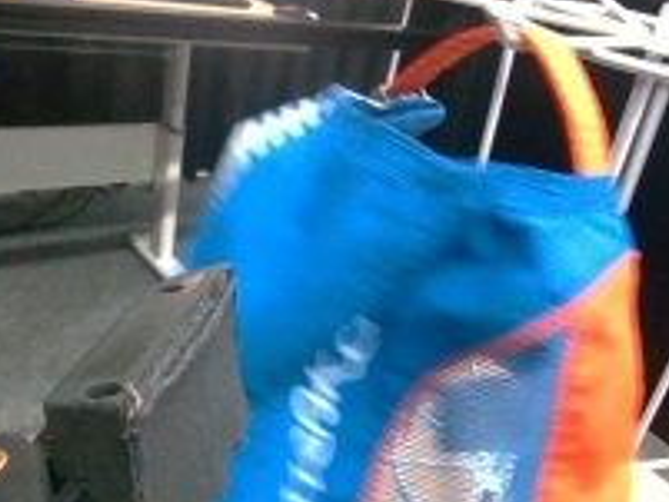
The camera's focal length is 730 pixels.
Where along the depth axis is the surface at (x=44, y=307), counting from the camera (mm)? Around 1740 millimeters.
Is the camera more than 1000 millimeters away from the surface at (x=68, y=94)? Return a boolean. True
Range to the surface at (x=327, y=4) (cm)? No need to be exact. Approximately 188 centimeters.
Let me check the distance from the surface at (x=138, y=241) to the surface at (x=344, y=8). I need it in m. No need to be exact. It's about 0.85 meters.
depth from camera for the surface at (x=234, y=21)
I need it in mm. Estimated at 1187 millimeters.
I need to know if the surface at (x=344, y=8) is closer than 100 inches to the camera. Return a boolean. True
